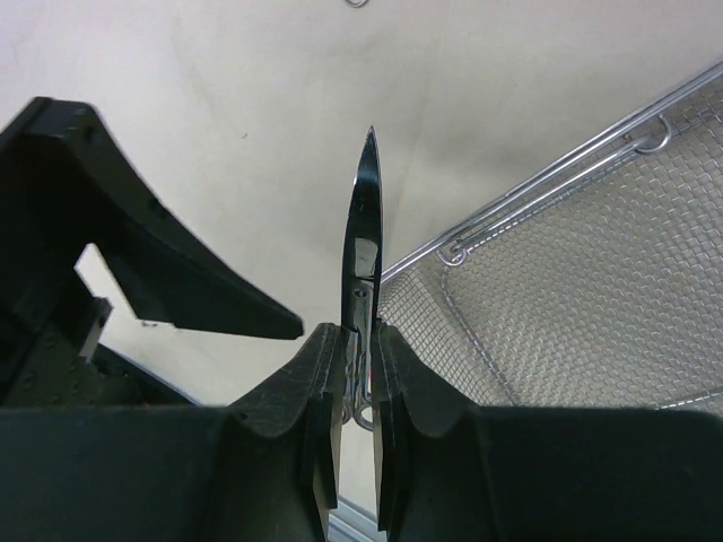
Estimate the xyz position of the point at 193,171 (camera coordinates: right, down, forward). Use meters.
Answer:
(-0.158, -0.094, 0.423)

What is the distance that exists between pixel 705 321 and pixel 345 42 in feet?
0.965

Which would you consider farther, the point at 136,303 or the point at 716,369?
the point at 716,369

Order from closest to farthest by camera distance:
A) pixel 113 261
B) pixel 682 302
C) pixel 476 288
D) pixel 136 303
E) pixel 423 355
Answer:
pixel 113 261 → pixel 136 303 → pixel 682 302 → pixel 476 288 → pixel 423 355

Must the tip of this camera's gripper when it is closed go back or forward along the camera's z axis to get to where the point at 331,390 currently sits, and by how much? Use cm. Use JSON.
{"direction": "back", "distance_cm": 5.9}

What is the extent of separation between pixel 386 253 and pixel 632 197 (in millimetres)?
169

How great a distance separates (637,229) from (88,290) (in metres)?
0.296

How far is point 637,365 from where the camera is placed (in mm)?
291

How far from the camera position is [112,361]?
0.593 metres

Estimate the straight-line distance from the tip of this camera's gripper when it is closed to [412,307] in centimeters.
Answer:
21.4

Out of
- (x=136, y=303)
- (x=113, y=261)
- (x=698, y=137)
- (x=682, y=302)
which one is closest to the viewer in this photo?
(x=113, y=261)

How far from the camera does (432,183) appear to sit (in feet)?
1.038

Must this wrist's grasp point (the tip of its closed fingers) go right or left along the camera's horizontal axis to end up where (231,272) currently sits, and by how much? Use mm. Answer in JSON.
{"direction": "left", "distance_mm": 49}

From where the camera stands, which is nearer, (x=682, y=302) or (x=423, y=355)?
(x=682, y=302)

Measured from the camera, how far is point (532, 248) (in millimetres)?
299

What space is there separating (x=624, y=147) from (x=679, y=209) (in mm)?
85

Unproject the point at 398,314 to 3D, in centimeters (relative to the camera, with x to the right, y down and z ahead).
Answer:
(3.2, 3.7, 36.6)

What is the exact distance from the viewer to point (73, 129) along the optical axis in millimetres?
132

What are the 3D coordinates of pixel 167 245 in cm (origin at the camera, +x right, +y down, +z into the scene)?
(-7.0, -0.9, 16.1)

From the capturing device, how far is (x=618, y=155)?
0.666 feet

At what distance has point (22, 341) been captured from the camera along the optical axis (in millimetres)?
135

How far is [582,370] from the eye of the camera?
1.018 feet

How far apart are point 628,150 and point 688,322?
0.135 meters

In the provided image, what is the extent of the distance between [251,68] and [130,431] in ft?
1.227

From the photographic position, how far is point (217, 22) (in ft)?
1.167

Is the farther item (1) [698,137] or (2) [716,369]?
(2) [716,369]

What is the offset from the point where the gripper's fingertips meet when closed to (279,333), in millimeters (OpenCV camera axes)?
(-33, 10, 50)
